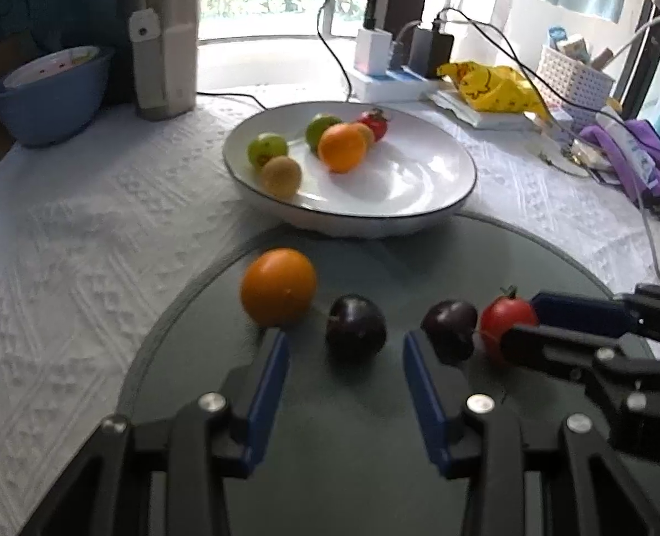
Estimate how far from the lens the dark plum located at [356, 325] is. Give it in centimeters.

13.8cm

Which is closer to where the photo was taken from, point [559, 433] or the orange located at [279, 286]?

Point [559, 433]

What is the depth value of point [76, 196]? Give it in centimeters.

20.8cm

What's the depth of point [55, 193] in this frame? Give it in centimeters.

20.8cm

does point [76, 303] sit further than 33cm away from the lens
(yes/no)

No

